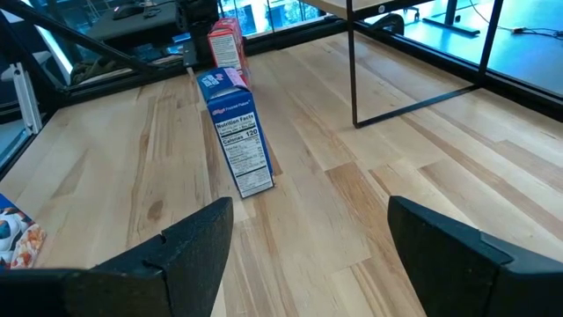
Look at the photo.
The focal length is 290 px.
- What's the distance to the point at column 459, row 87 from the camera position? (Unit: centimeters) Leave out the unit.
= 42.8
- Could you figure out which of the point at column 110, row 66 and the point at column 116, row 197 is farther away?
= point at column 110, row 66
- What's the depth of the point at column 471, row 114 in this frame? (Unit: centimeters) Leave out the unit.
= 37.1
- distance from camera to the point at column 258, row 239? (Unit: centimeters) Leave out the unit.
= 27.5
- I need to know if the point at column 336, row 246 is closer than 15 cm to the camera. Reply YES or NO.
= NO
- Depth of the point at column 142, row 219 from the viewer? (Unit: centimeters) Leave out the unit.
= 32.2
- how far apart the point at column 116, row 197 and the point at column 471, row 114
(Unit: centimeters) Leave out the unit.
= 47.0
